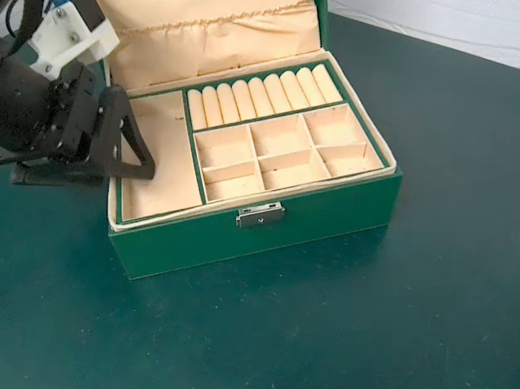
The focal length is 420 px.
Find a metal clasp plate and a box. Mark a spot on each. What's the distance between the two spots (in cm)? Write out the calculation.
Metal clasp plate: at (268, 212), depth ≈ 32.4 cm
Box: at (276, 163), depth ≈ 35.8 cm
Difference across the image ≈ 4.3 cm
Depth difference = 35.8 − 32.4 = 3.4 cm
Distance = √(difference across the image² + depth difference²) = √(4.3² + 3.4²) = 5.5 cm
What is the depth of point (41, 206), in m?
0.427
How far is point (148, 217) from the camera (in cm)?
32.0
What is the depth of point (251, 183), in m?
0.353
